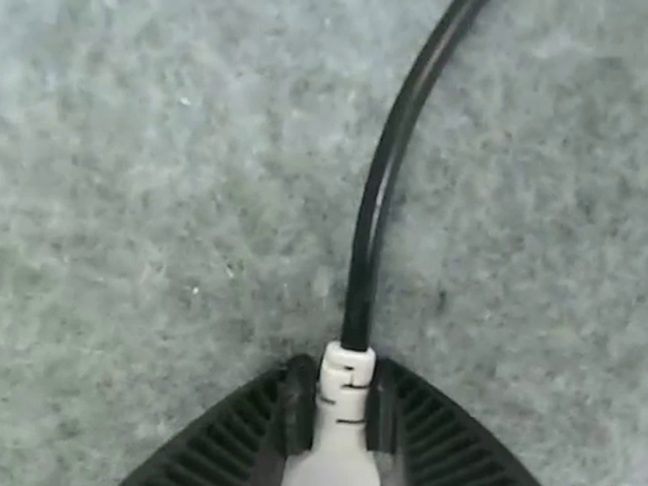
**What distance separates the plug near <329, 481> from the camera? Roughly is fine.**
12 cm

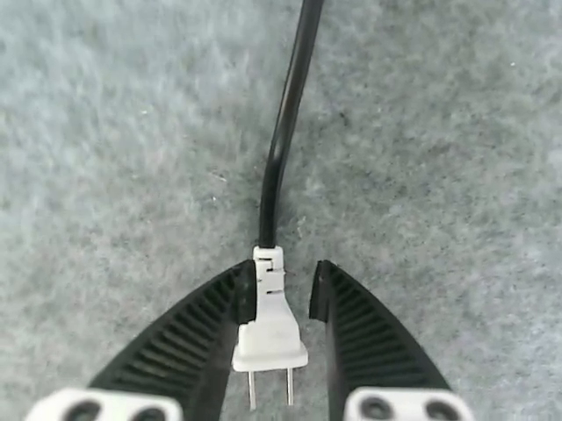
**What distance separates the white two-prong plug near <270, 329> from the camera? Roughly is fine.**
12 cm

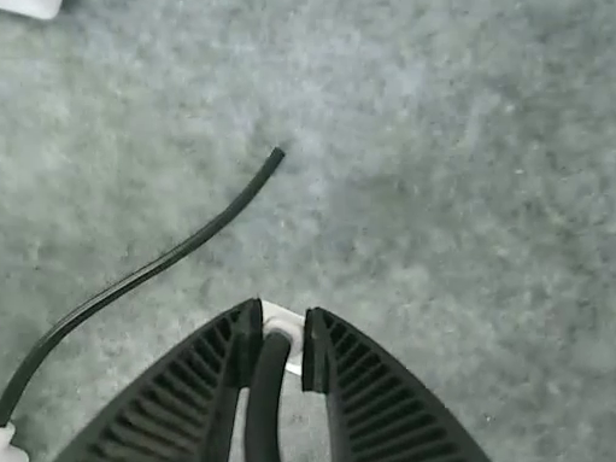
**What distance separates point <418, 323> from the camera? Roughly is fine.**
18 cm

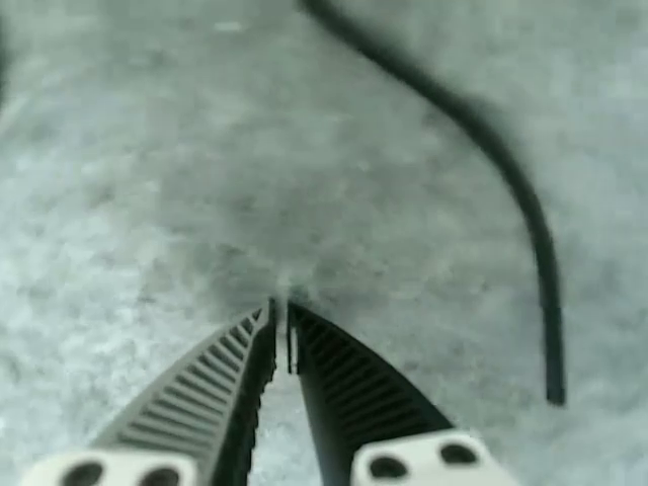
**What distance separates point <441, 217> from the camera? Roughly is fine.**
11 cm

